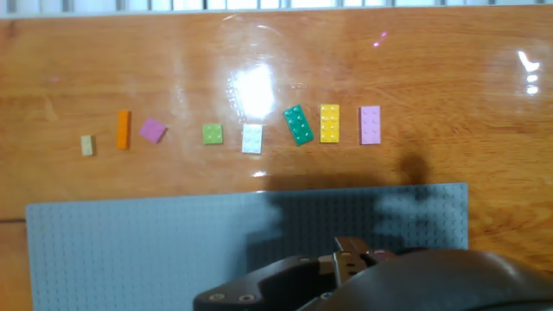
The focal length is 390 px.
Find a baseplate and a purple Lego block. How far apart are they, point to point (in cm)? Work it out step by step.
Baseplate: pixel (130, 255), depth ≈ 33.9 cm
Purple Lego block: pixel (369, 111), depth ≈ 33.3 cm
Gap in the image plane ≈ 24.0 cm
Depth gap = 33.9 - 33.3 = 0.6 cm
Total distance = √(gap in the image plane² + depth gap²) = √(24.0² + 0.6²) = 24.0 cm
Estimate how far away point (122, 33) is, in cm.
33.0
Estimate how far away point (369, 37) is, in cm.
34.0
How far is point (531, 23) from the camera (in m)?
0.35
